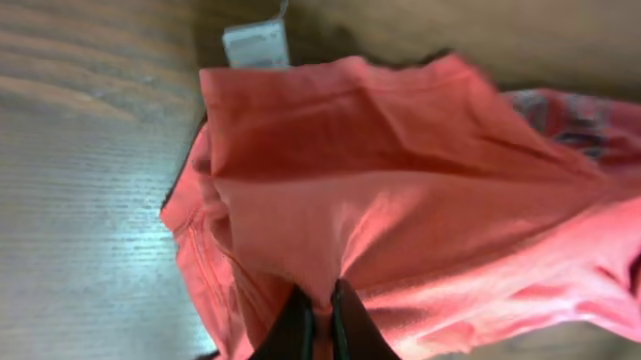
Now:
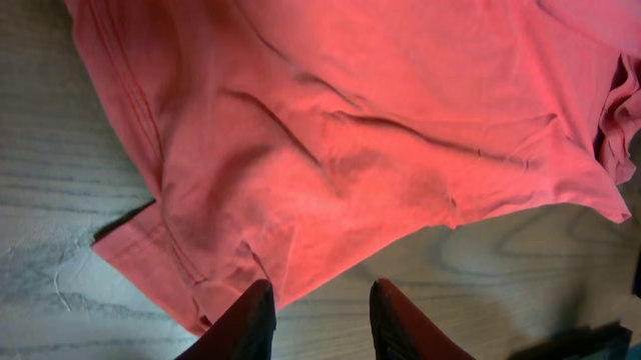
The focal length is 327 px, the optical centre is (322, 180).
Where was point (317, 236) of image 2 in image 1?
out of view
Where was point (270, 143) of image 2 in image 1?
hidden
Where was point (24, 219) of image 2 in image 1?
out of view
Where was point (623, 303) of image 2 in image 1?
out of view
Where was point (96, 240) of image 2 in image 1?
out of view
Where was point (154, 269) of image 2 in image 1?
out of view
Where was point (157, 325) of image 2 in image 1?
out of view
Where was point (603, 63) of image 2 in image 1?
out of view
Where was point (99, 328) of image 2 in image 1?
out of view
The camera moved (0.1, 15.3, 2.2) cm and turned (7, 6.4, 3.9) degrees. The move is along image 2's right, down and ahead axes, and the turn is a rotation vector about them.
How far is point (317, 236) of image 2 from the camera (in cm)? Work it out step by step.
Match in image 1: out of view, so can't triangulate
Estimated depth ≈ 24.0 cm
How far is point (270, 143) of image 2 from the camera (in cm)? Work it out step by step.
Match in image 1: hidden, so can't triangulate
Estimated depth ≈ 19.8 cm
